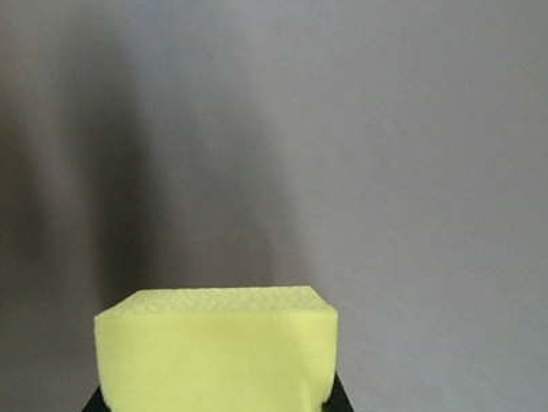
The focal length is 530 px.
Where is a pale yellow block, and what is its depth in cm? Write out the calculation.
Position in the image: (216, 377)
Edge pixels: (105, 401), (323, 401)
Size in pixels = 323 - 105 = 218 px
Actual size ~ 5.4 cm
Distance = focal length * actual size / size in pixels = 530 * 5.4 / 218 = 13.1 cm
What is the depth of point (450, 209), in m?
0.230
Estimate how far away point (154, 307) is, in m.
0.133
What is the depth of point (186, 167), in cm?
23.8
